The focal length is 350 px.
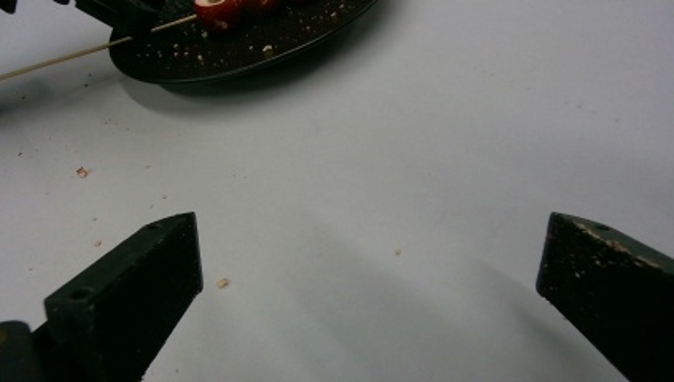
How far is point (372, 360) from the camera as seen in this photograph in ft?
0.356

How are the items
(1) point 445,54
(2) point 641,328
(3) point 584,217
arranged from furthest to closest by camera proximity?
(1) point 445,54
(3) point 584,217
(2) point 641,328

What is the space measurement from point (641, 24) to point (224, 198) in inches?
8.65

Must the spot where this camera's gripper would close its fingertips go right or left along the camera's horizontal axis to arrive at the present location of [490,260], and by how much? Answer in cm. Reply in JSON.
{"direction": "right", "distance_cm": 4.4}

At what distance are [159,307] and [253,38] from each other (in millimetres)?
194

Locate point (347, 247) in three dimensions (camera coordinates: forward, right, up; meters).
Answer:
(0.133, 0.005, -0.021)

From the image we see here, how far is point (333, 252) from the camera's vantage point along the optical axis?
0.133 metres

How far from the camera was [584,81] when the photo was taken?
156mm

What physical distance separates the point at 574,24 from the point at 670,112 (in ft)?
0.233

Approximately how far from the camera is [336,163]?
15.9 cm

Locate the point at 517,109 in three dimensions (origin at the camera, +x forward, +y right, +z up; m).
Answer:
(0.155, 0.082, 0.038)

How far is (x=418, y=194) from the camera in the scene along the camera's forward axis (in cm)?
14.0

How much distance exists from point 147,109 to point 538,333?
23.6cm

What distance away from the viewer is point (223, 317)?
0.418 feet

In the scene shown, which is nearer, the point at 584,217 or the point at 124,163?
the point at 584,217

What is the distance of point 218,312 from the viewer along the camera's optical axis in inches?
5.07

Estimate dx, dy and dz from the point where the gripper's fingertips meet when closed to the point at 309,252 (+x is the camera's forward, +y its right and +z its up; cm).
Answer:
(2.3, -1.9, -1.5)

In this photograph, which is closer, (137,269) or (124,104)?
(137,269)

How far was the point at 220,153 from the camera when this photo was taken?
0.180 m

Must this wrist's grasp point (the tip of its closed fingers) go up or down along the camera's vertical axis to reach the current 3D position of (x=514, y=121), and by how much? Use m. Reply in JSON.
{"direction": "up", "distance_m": 0.039}

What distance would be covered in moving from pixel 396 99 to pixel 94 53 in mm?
268

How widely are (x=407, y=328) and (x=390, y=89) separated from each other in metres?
0.120

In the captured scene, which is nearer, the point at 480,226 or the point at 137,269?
the point at 137,269

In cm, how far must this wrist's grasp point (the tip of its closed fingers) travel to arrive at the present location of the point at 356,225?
2.6

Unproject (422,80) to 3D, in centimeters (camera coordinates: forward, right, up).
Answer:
(18.0, 4.5, 5.8)

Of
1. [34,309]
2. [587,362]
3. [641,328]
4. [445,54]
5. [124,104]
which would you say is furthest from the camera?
[124,104]

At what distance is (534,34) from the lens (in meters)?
0.183
